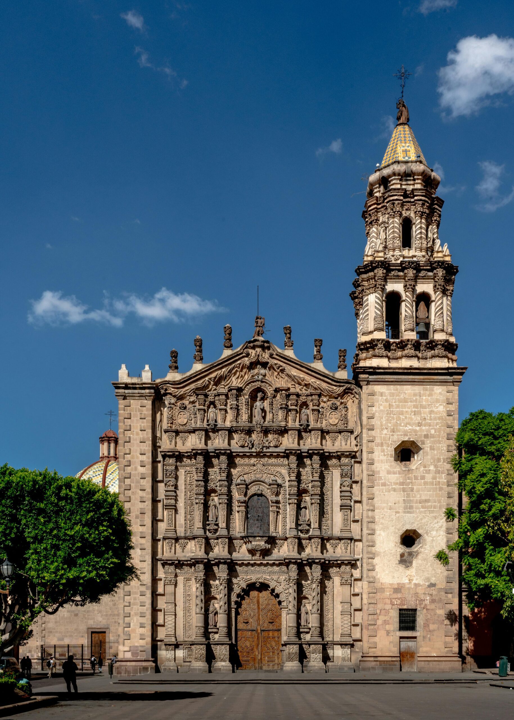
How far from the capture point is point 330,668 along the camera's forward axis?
143 feet

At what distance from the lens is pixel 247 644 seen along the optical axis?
4438 centimetres

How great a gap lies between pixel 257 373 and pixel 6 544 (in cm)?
1718

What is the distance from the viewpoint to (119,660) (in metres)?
43.5

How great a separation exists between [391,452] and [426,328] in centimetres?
718

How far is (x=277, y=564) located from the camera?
44.7 meters

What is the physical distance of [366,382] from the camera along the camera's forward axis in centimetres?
4572

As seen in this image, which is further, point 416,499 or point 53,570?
point 416,499

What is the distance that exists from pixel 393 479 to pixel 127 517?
13248 mm

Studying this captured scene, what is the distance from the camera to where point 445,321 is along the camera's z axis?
1853 inches

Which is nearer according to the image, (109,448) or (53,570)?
(53,570)

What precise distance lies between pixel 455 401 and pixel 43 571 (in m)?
22.6

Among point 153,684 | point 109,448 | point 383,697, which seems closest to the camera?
point 383,697

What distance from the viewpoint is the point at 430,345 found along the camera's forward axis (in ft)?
152

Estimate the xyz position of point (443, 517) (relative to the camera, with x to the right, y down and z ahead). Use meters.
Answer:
(9.11, 7.71, 44.22)

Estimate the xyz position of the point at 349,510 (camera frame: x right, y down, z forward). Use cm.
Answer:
(462, 748, 4519)

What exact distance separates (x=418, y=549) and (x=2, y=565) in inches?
844

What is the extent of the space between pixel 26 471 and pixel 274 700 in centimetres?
1275

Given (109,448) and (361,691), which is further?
(109,448)

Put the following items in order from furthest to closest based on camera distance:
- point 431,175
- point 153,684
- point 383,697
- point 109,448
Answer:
point 109,448 → point 431,175 → point 153,684 → point 383,697

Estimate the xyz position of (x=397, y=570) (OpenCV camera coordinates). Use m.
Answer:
(6.77, 10.17, 43.78)

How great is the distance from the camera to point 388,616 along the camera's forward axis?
142 feet

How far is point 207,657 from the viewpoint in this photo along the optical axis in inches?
1726
